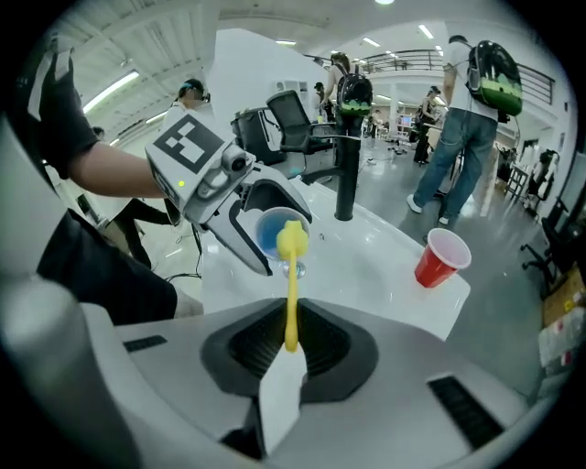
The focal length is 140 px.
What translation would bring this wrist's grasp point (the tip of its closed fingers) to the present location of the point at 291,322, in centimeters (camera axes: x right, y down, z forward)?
(0.6, 2.0, -0.9)

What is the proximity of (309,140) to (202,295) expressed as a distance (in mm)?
1410

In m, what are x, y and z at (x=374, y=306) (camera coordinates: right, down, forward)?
(0.124, 0.116, 0.179)

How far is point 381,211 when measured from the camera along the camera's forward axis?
1.201 meters

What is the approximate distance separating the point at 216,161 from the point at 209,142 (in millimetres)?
22

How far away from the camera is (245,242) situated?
0.477 feet

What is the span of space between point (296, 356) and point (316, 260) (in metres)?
0.174

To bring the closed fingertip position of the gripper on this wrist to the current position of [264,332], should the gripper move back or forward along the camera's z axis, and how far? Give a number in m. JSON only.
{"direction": "back", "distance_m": 0.031}

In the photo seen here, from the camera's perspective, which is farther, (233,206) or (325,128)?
(325,128)

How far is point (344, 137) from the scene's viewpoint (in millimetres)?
208

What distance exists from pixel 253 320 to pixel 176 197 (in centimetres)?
12.2

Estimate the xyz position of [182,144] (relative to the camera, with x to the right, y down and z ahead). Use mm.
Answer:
(-103, -81, 95)

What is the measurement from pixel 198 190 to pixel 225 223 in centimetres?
4.5

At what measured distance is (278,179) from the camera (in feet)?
0.614

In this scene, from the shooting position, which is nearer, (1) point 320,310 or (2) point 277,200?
(1) point 320,310

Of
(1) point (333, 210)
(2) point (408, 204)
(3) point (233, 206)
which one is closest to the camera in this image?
(3) point (233, 206)

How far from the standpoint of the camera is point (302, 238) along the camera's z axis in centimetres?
14.7

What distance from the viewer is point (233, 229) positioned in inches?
5.59

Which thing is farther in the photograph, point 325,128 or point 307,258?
point 325,128

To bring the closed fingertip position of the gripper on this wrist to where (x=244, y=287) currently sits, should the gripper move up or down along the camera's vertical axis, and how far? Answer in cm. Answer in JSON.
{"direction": "down", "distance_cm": 5.4}

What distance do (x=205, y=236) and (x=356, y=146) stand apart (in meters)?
0.430

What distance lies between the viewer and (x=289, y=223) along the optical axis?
0.152m

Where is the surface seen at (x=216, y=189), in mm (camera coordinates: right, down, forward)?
(-81, -44, 131)

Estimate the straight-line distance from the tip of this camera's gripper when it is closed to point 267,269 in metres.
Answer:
0.049

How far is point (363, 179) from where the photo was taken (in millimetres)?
1694

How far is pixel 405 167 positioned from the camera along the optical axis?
1.887m

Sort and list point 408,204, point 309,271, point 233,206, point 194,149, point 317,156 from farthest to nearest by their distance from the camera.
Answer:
point 317,156 > point 408,204 > point 309,271 > point 233,206 > point 194,149
